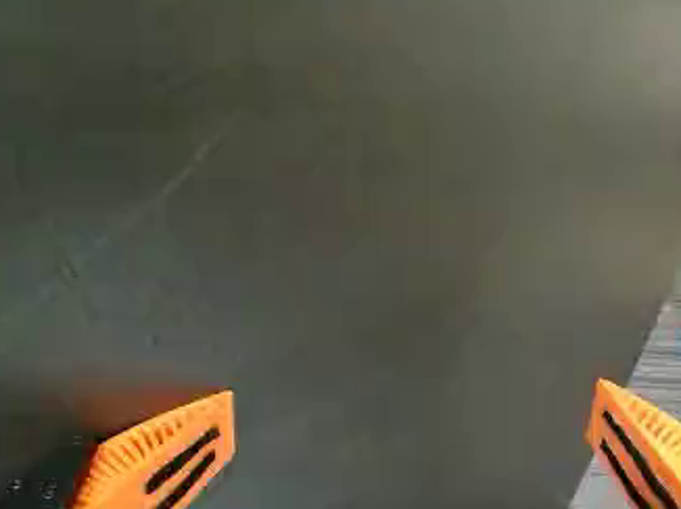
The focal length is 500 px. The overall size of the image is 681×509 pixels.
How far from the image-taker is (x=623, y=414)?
14.4 cm

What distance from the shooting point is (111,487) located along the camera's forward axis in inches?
5.06

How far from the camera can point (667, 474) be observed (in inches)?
4.65

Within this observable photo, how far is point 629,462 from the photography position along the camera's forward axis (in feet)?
0.458
